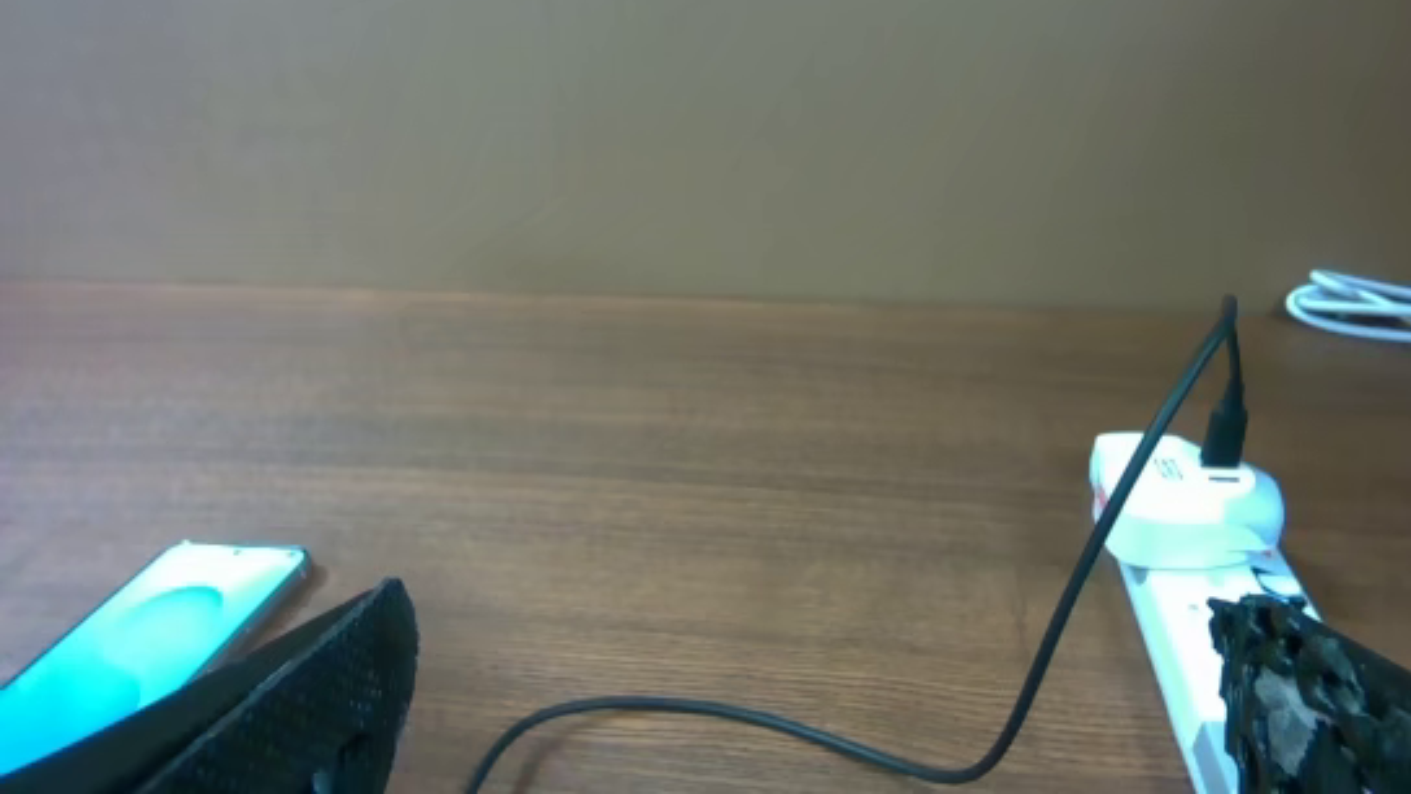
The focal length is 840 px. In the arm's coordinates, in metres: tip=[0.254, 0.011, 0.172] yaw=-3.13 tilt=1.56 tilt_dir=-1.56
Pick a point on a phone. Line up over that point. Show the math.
Phone: pixel (211, 587)
Going straight down, the gripper lands: below the picture
Error right in the picture ≈ -0.253 m
Error up in the picture ≈ 0.196 m
Picture right, in the arm's axes = (cos(yaw), sin(yaw)) = (cos(-3.13), sin(-3.13)) = (-1.000, -0.012)
Picture up, in the arm's axes = (-sin(yaw), cos(yaw)) = (0.012, -1.000)
Move = error right * picture right + error up * picture up = -0.253 * (-1.000, -0.012) + 0.196 * (0.012, -1.000) = (0.255, -0.193) m
Goal = tip + move = (0.254, 0.011) + (0.255, -0.193) = (0.509, -0.182) m
Distance to move = sqrt(0.255^2 + (-0.193)^2) = 0.320 m
Lined up before moving (within 0.02 m)? 0.320 >= 0.02, so no
